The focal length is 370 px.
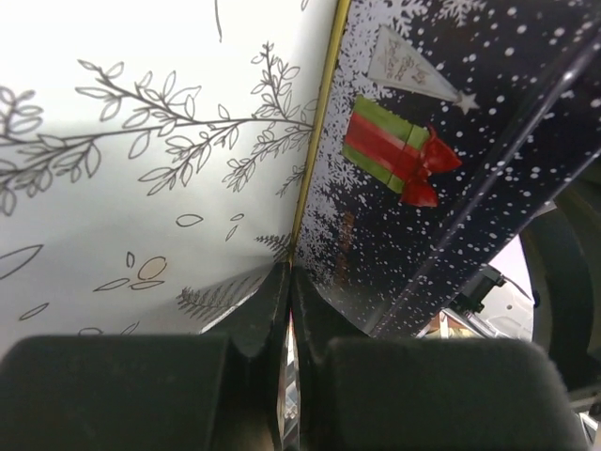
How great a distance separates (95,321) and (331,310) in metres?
0.056

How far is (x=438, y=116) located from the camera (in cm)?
6.9

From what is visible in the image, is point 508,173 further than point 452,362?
Yes

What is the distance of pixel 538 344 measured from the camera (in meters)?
0.176

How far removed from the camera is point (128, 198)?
0.216ft

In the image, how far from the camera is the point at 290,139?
9.5cm

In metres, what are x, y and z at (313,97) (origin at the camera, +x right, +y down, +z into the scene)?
(0.005, -0.032, 0.090)

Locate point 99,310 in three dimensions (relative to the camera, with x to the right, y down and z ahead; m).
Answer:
(-0.042, 0.018, 0.079)

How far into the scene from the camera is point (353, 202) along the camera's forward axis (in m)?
0.100

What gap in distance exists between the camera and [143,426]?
29mm

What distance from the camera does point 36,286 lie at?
0.062 metres

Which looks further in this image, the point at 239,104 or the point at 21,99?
the point at 239,104

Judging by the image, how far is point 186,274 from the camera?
3.85 inches

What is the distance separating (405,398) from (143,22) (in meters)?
0.054

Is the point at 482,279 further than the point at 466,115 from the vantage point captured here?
Yes

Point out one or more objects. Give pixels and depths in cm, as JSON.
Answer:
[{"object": "tin", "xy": [452, 113], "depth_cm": 6.6}]

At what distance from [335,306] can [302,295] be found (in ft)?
0.117
